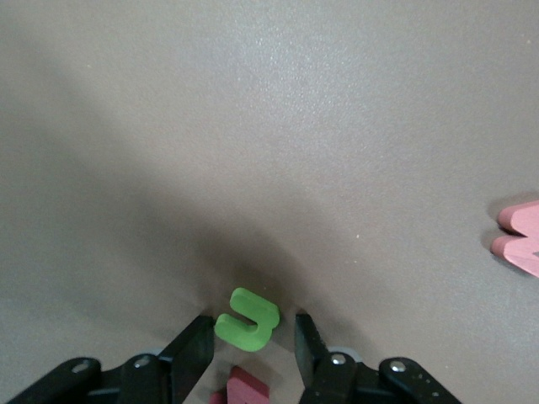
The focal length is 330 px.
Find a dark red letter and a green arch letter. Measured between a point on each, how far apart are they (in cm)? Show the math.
Dark red letter: at (244, 388), depth ≈ 15.3 cm
Green arch letter: at (262, 325), depth ≈ 14.6 cm
Offset in the image plane ≈ 3.4 cm
Depth offset = 15.3 - 14.6 = 0.7 cm
Total distance = sqrt(offset in the image plane^2 + depth offset^2) = sqrt(3.4^2 + 0.7^2) = 3.5 cm
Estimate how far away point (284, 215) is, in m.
0.147
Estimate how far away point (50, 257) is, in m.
0.147
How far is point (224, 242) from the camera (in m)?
0.148
